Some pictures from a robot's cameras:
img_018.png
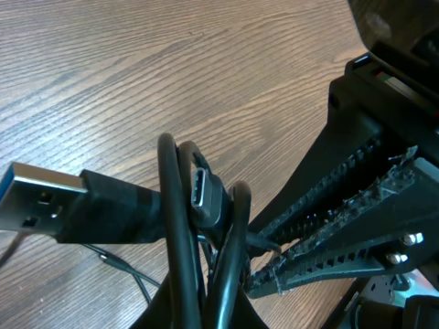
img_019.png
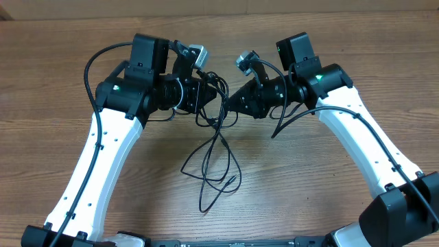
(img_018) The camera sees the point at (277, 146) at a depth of 0.50 m.
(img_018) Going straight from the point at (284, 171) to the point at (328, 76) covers 0.25 m.
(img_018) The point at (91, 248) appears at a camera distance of 0.31 m.
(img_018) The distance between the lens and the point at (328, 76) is 0.61 m.
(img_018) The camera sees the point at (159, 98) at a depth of 0.39 m.
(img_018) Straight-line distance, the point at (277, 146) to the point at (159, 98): 0.21 m.
